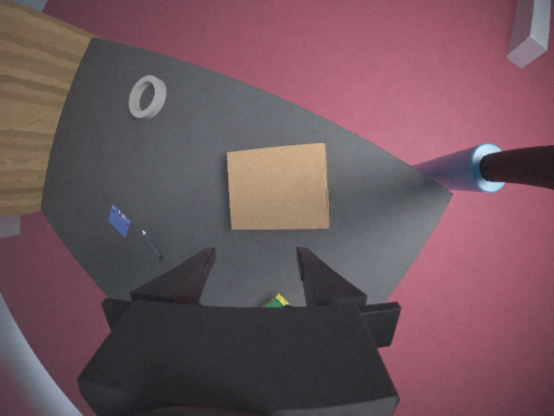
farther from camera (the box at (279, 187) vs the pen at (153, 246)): The pen.
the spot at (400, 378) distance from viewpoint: 104.5 centimeters.
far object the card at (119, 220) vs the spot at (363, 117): The spot at (363, 117).
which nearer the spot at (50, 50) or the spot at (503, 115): The spot at (50, 50).
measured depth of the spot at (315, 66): 104.1 centimeters.
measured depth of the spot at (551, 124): 72.3 centimeters.
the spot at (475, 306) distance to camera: 92.1 centimeters.
